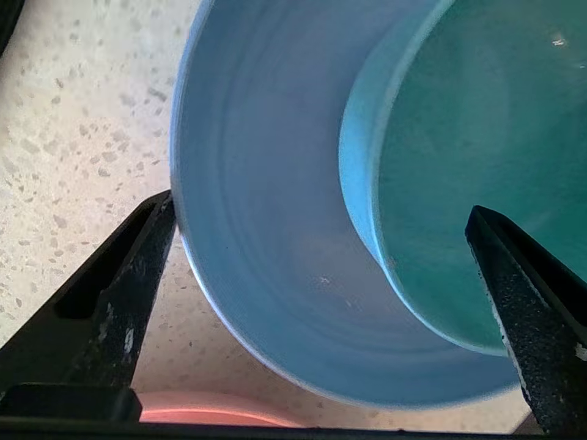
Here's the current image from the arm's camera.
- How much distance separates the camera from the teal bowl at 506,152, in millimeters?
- Maybe 156 millimeters.
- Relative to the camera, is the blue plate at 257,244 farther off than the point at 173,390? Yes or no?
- no
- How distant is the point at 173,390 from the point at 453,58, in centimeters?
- Approximately 17.3 centimeters.
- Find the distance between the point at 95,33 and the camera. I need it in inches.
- I'd say 4.9 inches.
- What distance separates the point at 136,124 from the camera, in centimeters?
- I'd say 13.4 centimeters.
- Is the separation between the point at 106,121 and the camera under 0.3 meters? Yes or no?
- yes
